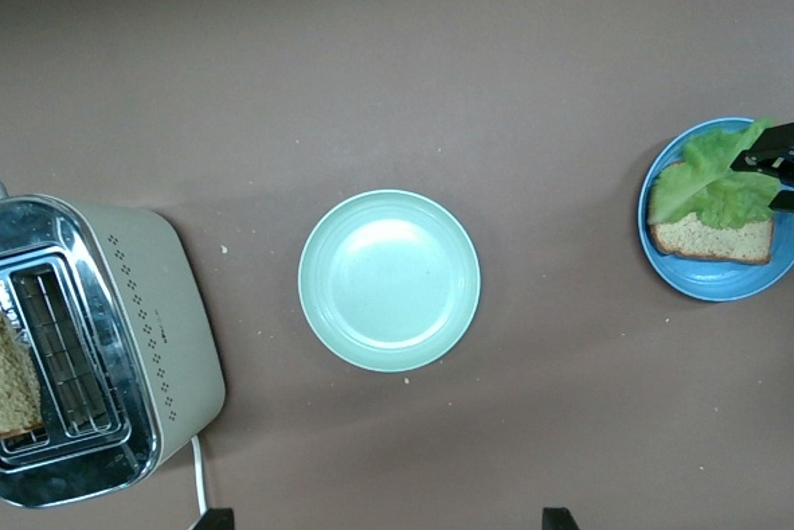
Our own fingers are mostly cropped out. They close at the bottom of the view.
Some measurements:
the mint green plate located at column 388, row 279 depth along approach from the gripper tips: 42.7 cm
